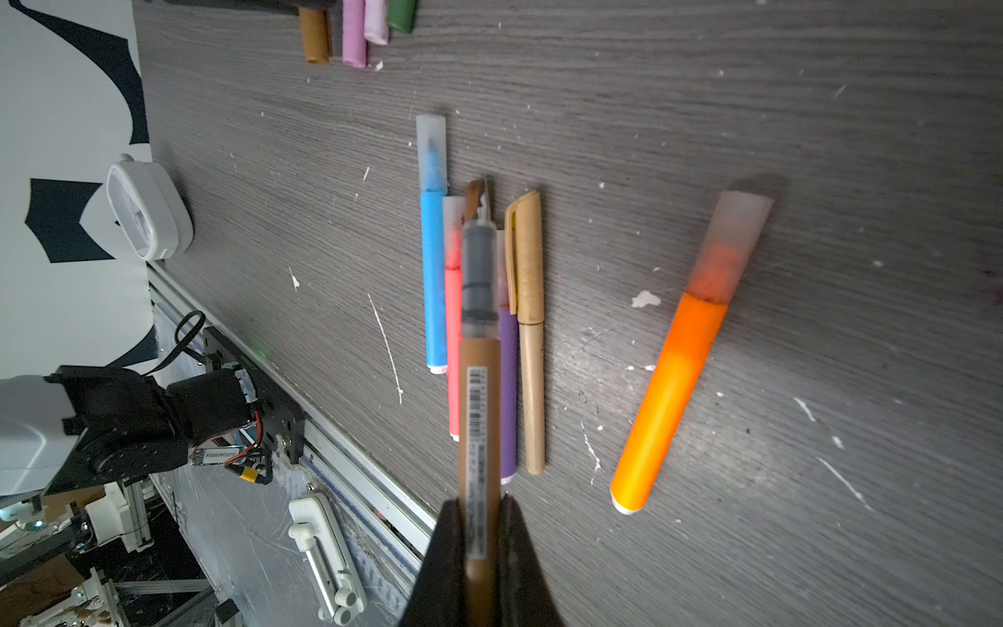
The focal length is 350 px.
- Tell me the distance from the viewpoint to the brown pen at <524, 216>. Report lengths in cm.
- Somewhere near 16.0cm.
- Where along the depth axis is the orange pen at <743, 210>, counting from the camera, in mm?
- The camera is 115mm from the orange pen at <743, 210>.
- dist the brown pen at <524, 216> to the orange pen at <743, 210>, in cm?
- That's roughly 8.1cm.
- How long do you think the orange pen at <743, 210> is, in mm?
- Best guess, 129mm.
